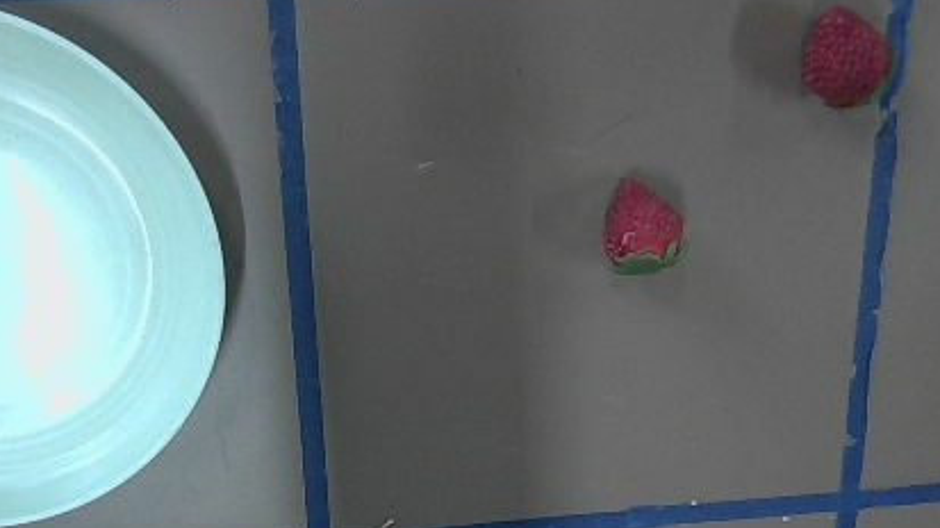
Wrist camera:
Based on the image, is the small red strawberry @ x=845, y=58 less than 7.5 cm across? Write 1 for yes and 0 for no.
1
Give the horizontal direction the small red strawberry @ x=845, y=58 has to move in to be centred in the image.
left
